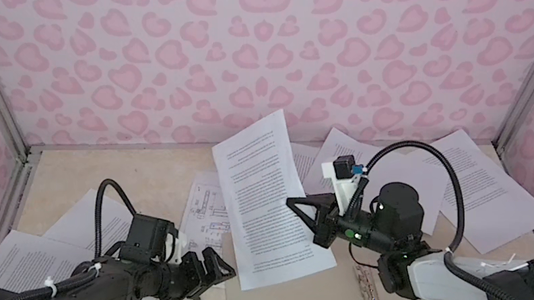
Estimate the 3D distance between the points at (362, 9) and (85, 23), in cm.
55.5
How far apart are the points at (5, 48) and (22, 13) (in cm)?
10.4
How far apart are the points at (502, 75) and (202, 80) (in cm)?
66.6
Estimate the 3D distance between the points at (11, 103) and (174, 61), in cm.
40.2
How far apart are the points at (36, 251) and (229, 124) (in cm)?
51.4
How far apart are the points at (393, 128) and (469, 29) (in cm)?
28.8
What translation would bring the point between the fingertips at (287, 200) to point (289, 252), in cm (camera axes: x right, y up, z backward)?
0.5, -9.3, -1.6
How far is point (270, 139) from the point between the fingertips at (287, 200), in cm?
11.5
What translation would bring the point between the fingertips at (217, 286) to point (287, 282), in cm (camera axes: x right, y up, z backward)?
12.7, 1.1, 1.7
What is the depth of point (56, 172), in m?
1.192
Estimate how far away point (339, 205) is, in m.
0.809
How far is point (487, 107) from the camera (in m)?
1.194
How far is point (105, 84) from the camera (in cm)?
113.0
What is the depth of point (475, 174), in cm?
116.8
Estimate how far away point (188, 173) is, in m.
1.187
